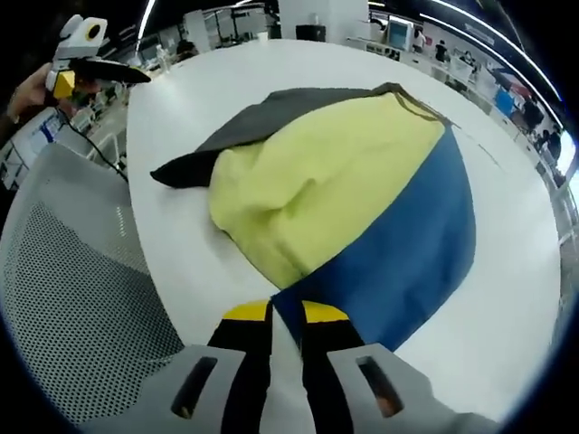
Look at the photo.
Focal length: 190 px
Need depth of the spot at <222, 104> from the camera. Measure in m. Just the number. 0.292
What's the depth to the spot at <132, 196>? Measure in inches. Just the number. 7.4
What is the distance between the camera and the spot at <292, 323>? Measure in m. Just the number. 0.111
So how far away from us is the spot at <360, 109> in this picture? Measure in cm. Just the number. 22.1
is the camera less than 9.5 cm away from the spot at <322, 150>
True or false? False
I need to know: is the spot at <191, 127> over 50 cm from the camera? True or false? False
